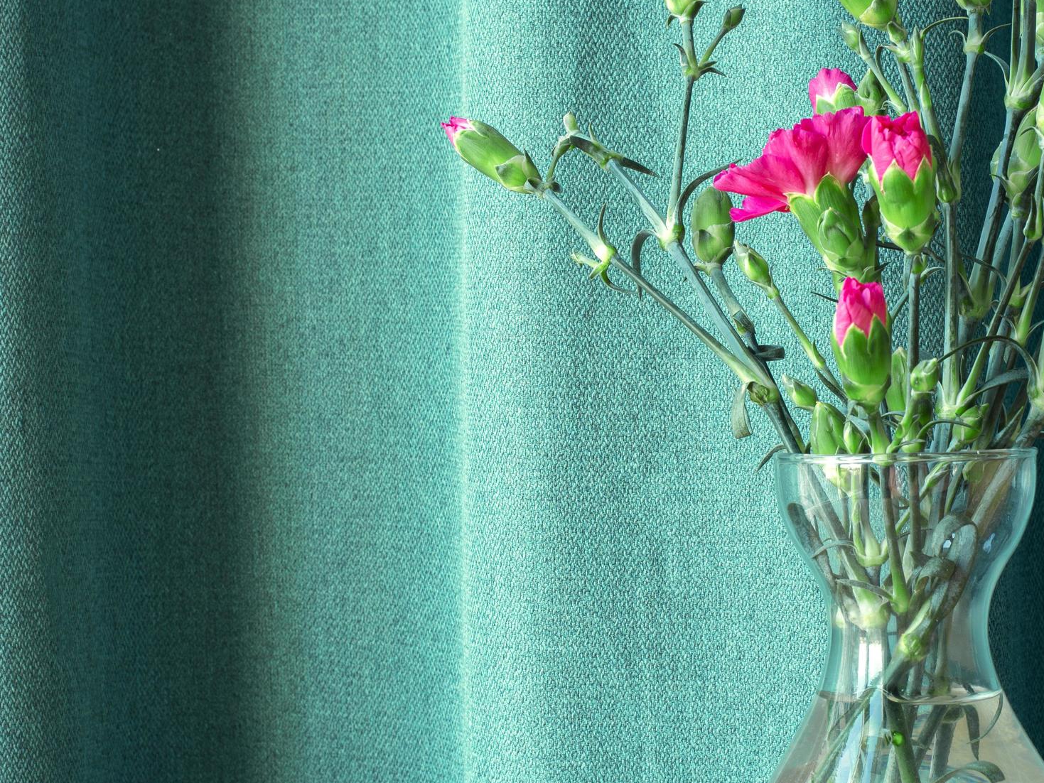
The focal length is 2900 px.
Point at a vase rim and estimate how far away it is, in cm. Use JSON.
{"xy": [909, 457], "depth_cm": 101.5}
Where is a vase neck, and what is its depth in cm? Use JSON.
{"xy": [913, 661], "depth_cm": 102.9}
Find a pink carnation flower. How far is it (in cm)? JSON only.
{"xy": [798, 163], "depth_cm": 99.7}
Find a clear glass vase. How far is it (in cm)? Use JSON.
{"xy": [911, 747], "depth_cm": 102.4}
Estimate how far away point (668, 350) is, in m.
1.296
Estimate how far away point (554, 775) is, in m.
1.292
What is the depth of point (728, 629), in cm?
128.5
